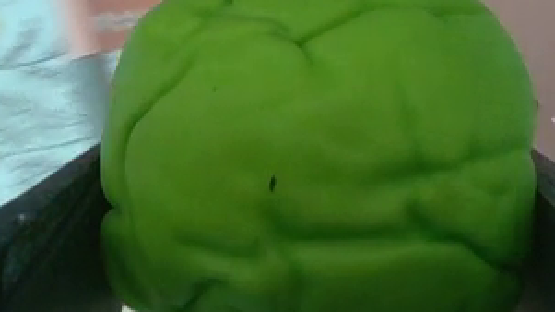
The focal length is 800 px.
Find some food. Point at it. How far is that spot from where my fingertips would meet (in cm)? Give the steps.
Where the fingertips would meet: pixel (311, 148), depth: about 14.9 cm
Food: pixel (321, 170), depth: about 9.8 cm
Ahead = object depth - fingertip depth = 9.8 - 14.9 = -5.1 cm
Right of the fingertips: about 0.2 cm
Down from the fingertips: about -0.4 cm
Straight-line distance = sqrt(ahead^2 + right^2 + down^2) = sqrt((-5.1)^2 + 0.2^2 + (-0.4)^2) = 5.1 cm
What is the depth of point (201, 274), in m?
0.100
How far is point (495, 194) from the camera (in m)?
0.104
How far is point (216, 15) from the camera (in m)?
0.112
